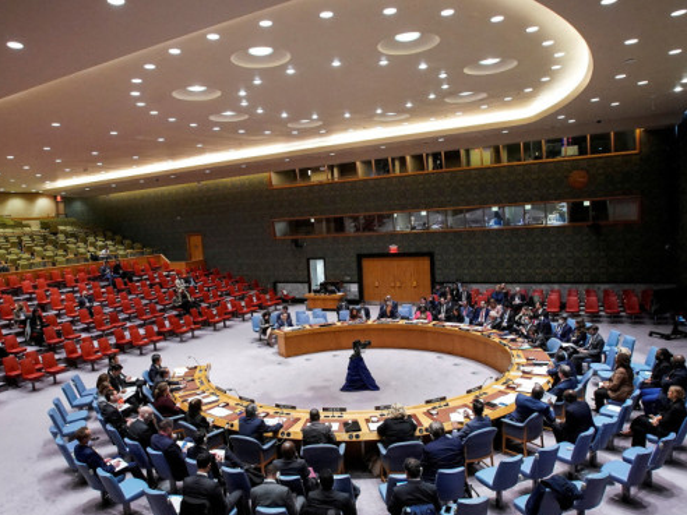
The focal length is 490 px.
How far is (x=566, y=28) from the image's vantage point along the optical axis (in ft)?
24.8

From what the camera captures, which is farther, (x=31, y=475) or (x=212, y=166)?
(x=212, y=166)

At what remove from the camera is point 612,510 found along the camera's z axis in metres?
5.37

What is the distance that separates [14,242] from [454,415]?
21.1 meters

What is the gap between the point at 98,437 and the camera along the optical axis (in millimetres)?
7824

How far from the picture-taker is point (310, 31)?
673cm

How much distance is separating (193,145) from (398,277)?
9.06 metres

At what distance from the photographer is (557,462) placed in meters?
6.46

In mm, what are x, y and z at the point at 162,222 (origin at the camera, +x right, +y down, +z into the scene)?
(-9082, -1736, 24245)

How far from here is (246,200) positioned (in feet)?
72.1

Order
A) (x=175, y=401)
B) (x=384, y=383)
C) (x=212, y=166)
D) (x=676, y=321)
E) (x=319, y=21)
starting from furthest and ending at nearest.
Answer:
(x=212, y=166) > (x=676, y=321) > (x=384, y=383) > (x=175, y=401) > (x=319, y=21)

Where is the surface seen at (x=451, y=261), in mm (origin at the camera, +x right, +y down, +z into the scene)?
(3920, 166, 18219)

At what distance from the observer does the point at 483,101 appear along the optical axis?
11856 millimetres

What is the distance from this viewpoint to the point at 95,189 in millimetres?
22584

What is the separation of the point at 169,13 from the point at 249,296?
14201 millimetres

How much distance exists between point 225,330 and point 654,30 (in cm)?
1362

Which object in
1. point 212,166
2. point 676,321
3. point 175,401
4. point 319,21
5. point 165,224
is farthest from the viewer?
point 165,224

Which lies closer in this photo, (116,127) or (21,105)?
(21,105)

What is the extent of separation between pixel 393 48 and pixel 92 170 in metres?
15.4

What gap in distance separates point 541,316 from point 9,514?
10742 mm

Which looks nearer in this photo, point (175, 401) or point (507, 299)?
point (175, 401)

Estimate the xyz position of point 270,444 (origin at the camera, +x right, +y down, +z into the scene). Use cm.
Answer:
(-94, 239, 619)

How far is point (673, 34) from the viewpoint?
6820mm
